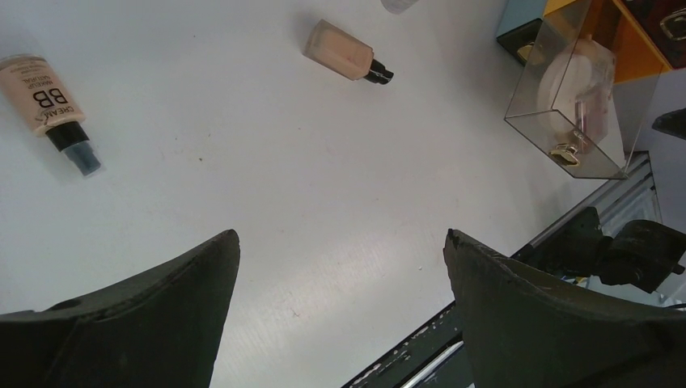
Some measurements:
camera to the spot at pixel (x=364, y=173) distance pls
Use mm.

413 millimeters

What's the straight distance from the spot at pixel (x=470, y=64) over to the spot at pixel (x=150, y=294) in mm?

502 millimeters

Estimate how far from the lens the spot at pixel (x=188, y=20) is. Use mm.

328 millimeters

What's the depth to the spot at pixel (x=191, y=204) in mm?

332 millimeters

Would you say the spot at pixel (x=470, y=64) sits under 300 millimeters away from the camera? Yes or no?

no

